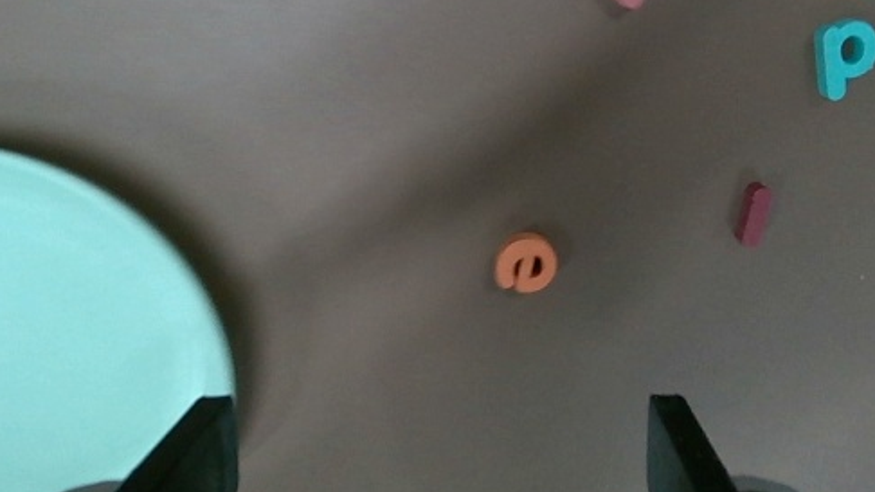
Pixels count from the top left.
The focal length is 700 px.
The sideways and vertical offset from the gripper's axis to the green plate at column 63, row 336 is 6.4 inches to the left and 1.0 inches down.
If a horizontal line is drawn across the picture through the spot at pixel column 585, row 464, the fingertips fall above it.
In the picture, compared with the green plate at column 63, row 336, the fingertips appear lower.
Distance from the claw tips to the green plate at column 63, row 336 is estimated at 7.9 inches.
